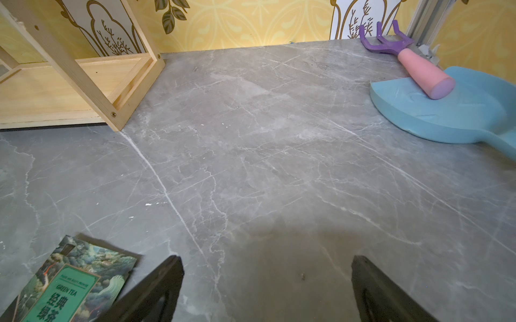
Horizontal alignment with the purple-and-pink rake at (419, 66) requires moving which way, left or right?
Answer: right
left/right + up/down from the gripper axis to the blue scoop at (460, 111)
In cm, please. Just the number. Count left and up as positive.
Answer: -22.1, 4.4
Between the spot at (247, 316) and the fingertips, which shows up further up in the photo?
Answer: the fingertips
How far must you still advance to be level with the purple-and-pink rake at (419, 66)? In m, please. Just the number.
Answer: 0.224
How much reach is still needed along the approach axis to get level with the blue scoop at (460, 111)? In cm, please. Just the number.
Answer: 14.6
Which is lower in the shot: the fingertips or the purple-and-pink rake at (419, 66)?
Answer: the fingertips
